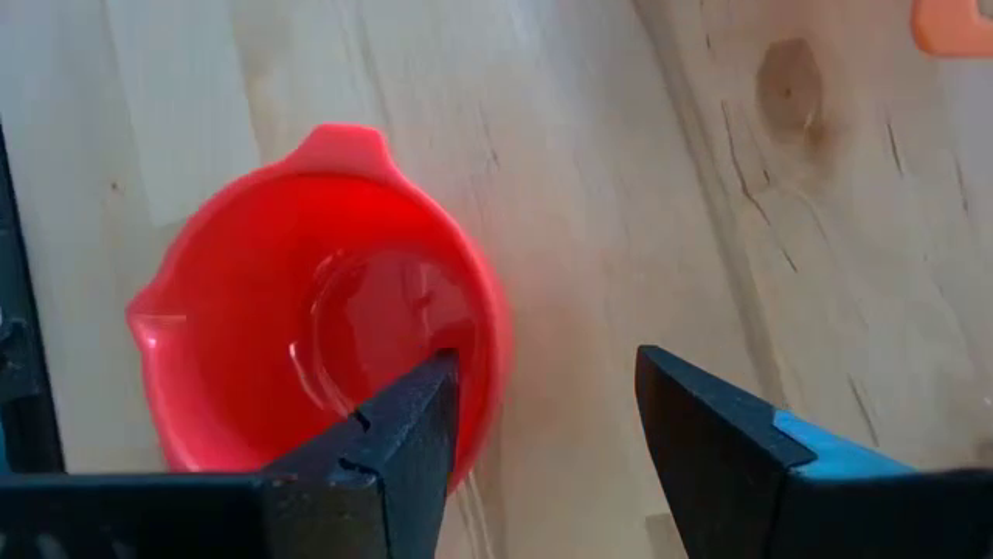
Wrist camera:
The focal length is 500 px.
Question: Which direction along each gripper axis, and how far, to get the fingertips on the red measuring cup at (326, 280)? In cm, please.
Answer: left: 6.3, up: 0.6, forward: 3.9

